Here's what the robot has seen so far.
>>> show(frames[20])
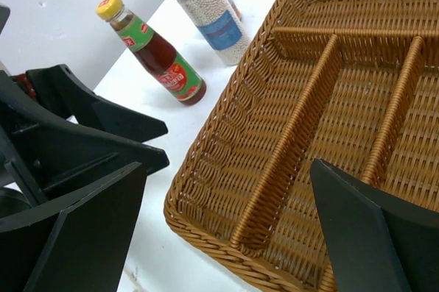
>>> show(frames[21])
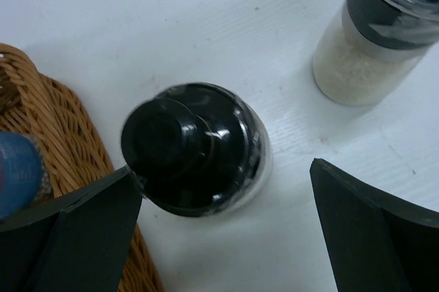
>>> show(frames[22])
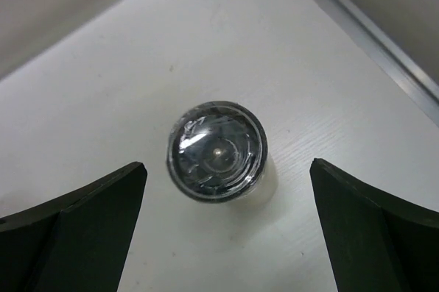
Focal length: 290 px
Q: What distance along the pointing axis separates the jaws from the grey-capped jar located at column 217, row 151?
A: 2.0 cm
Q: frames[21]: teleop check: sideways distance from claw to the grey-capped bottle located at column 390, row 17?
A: Right by 6.2 cm
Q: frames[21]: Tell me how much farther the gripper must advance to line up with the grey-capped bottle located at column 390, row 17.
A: 1.8 cm
